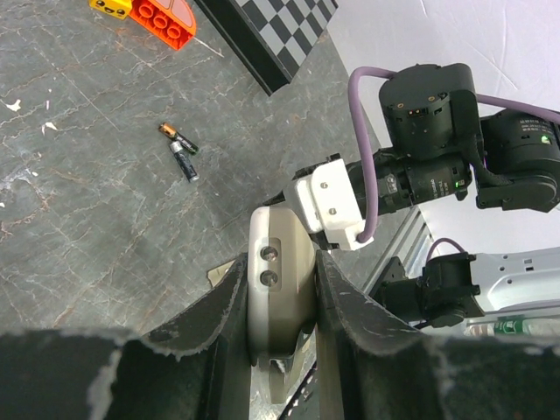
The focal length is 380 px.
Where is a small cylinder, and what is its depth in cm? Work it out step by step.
Position in the image: (181, 157)
Edges: (173, 142), (194, 180)
Span in the image = √((194 − 173)² + (180 − 142)²) = 43 px
Real span ≈ 4.1 cm
Distance from the camera = focal length × real span / span in the image = 380 × 4.1 / 43 = 36.2 cm
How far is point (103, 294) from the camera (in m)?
0.282
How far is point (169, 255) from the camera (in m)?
0.333
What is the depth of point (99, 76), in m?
0.329
